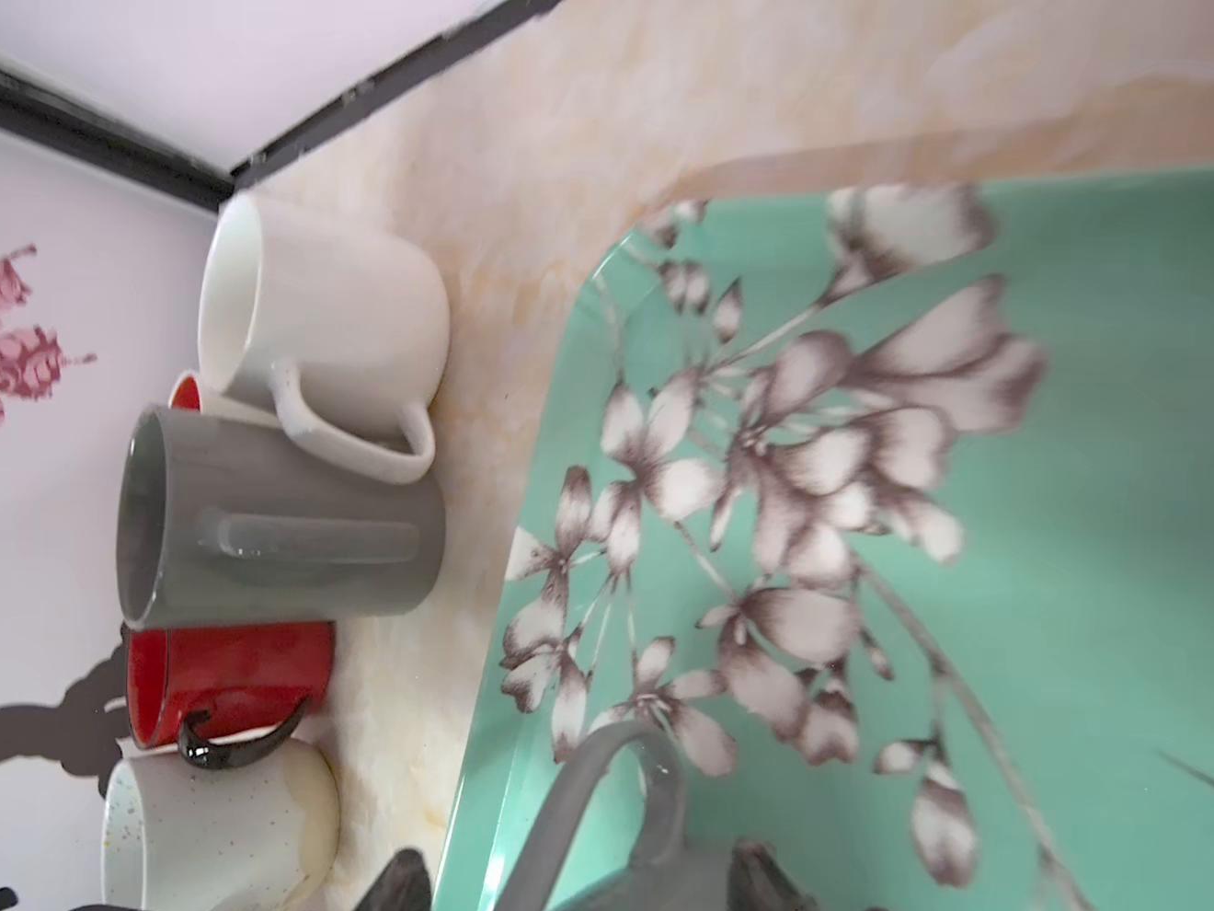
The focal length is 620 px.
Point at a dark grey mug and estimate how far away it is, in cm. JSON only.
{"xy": [253, 535], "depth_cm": 20.5}
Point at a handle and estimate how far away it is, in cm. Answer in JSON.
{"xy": [651, 742], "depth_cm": 17.9}
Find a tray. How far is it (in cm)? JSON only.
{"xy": [1001, 512], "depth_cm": 13.8}
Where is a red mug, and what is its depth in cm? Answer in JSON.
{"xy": [216, 684], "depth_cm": 31.2}
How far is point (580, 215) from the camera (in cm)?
24.3
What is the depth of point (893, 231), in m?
0.151
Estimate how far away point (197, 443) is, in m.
0.221
